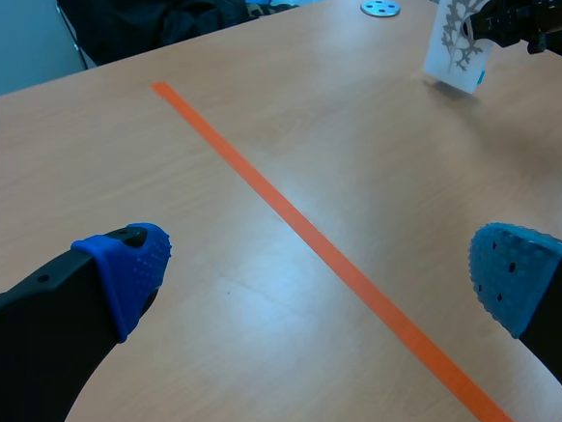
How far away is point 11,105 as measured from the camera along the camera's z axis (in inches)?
19.89

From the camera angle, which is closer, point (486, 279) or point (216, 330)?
point (486, 279)

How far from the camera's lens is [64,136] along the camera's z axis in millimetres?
467

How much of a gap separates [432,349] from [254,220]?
0.201 metres

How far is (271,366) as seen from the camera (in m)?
0.295

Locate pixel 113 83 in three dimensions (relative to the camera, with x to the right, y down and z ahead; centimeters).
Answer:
(-23.5, -17.9, 54.1)

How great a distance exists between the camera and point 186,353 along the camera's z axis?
301mm

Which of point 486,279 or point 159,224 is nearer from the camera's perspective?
point 486,279

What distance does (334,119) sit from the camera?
0.494 metres

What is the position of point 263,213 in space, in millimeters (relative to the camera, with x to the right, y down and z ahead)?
(-18, 3, 393)

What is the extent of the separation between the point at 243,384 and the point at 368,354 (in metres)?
0.101

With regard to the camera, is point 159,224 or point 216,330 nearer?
point 216,330

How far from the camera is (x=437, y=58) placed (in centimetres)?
53.4

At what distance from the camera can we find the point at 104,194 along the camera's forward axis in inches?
16.06

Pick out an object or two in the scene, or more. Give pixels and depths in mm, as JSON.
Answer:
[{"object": "board", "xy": [458, 37], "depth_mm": 499}]

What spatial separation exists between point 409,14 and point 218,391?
70.3cm

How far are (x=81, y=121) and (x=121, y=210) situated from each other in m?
0.170

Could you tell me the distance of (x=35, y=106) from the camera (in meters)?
0.504
